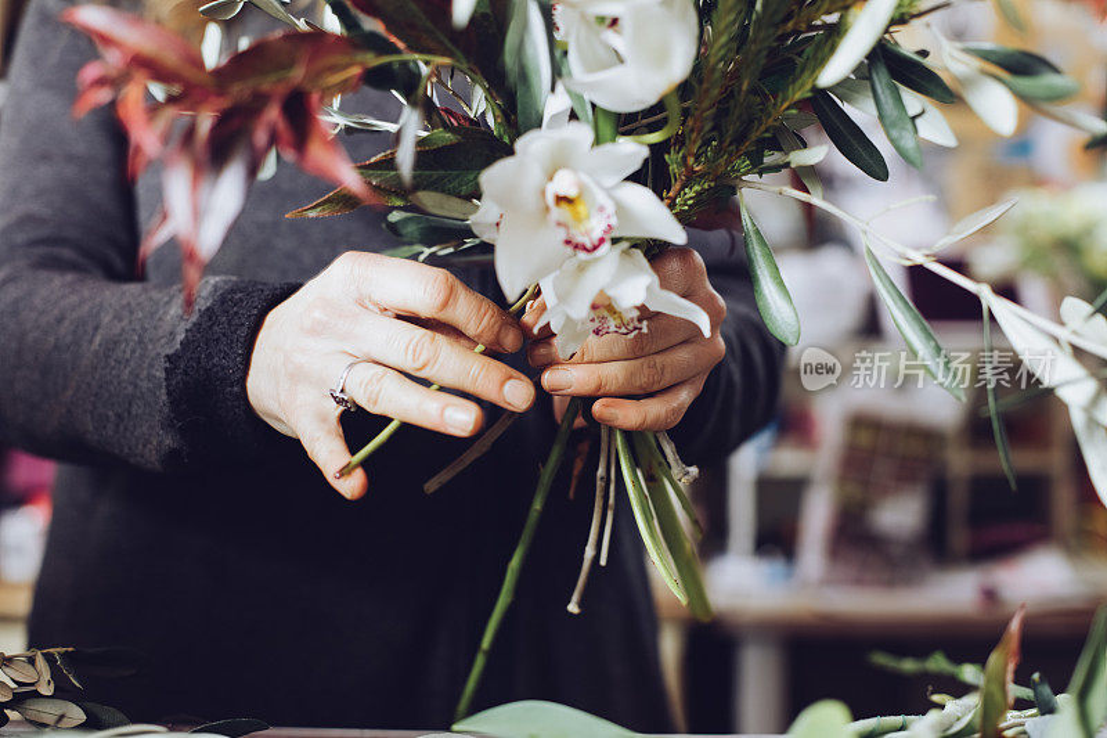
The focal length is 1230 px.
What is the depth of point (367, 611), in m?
1.12
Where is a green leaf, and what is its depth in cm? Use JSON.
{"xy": [431, 172], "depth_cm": 66.1}
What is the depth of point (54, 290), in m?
0.98
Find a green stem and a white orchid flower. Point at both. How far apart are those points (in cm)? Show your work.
Green stem: pixel (518, 558), depth ≈ 78.1 cm
White orchid flower: pixel (563, 202), depth ≈ 61.5 cm
Offset in the image plane ≈ 20.5 cm
Depth offset = 78.1 − 61.5 = 16.6 cm
Total distance = √(offset in the image plane² + depth offset²) = √(20.5² + 16.6²) = 26.4 cm
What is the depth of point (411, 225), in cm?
74.6
